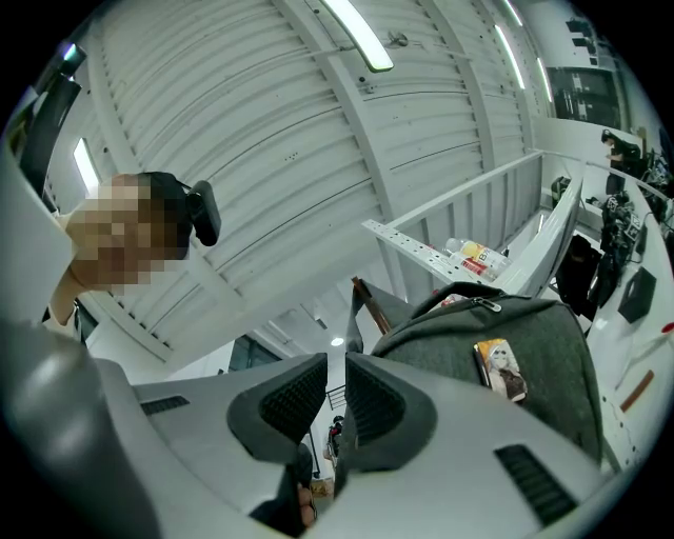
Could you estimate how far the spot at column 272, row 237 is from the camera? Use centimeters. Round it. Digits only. 144
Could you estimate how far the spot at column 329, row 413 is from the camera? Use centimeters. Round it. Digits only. 417
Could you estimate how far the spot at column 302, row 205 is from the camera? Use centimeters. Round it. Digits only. 138
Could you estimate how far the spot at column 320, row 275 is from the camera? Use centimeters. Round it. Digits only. 149
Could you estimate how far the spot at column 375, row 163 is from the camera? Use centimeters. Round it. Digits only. 123
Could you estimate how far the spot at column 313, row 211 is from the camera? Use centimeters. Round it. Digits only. 143
